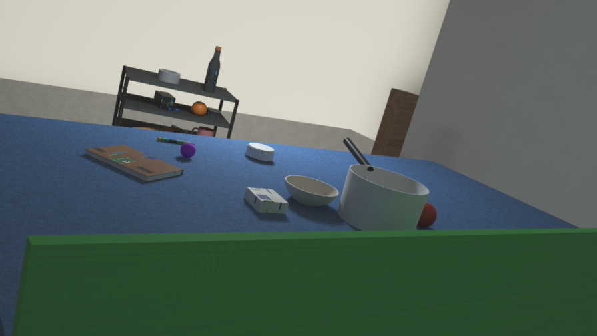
(1) In this image, is the point at (34, 290) over 1 metre away from the camera? Return a boolean.
Solution: false
(2) So how far away from us is the can near (260, 152) in this picture?
Solution: about 1.61 metres
(3) Would the ball near (187, 150) be farther from the viewpoint than the box near (266, 201)? Return a boolean.
Solution: true
